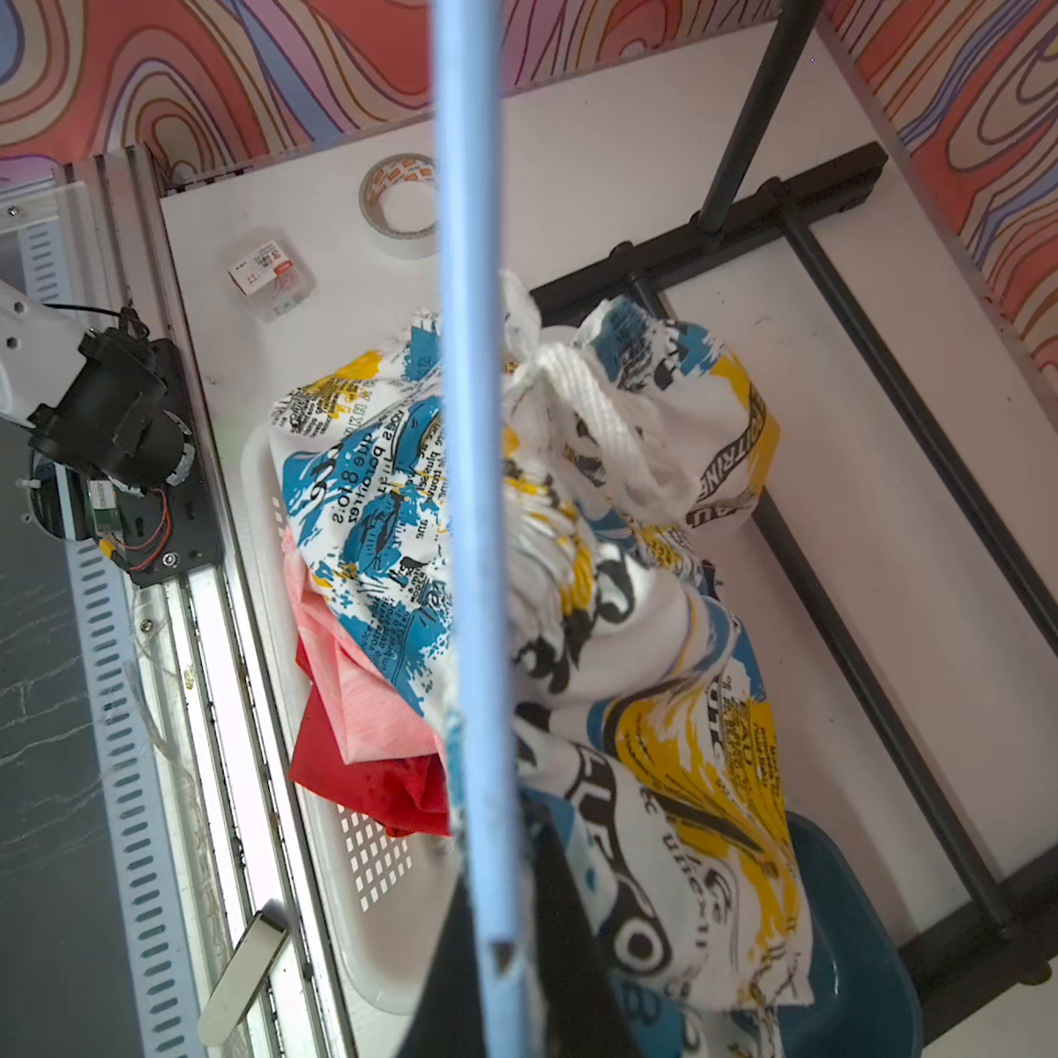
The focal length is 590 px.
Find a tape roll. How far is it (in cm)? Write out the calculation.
Position in the image: (406, 170)
Edge pixels: (397, 155), (397, 257)
Apparent size = 257 − 155 = 102 px
Physical size ≈ 10.0 cm
Distance from the camera = focal length × physical size ÷ apparent size = 590 × 10.0 ÷ 102 = 57.8 cm
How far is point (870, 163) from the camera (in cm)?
54.6
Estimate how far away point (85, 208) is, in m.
0.56
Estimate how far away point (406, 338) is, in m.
0.41
